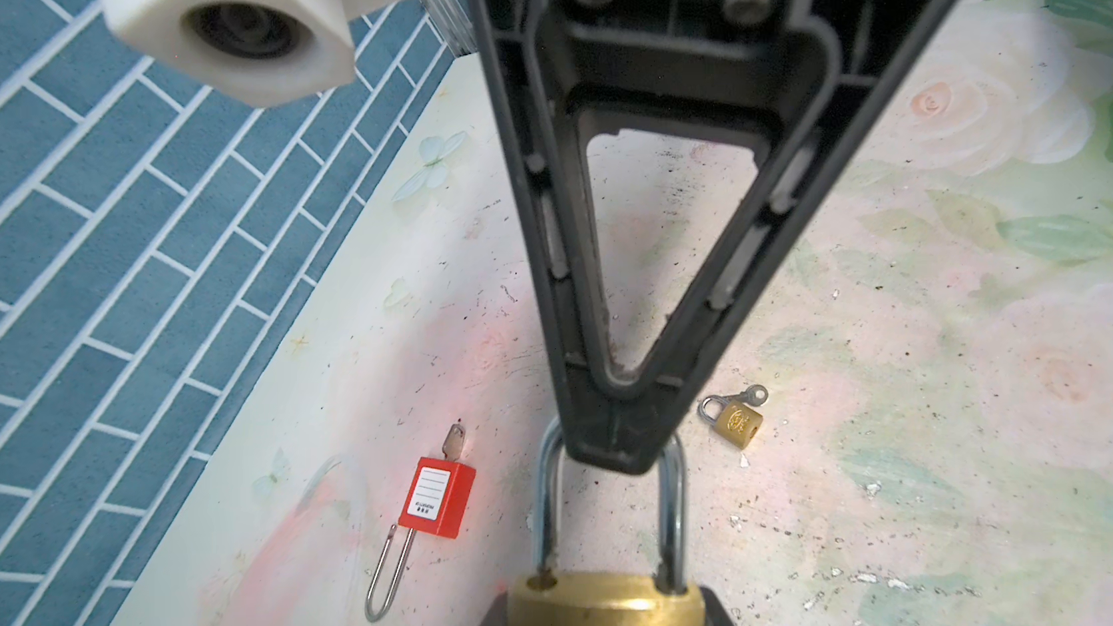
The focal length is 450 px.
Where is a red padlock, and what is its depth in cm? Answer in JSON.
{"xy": [438, 495], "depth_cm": 30.5}
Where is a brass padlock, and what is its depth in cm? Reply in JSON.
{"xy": [735, 423], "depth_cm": 25.8}
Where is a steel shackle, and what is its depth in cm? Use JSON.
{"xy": [669, 581], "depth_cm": 8.2}
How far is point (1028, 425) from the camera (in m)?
0.21
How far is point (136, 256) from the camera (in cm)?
42.7
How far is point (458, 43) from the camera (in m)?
0.69
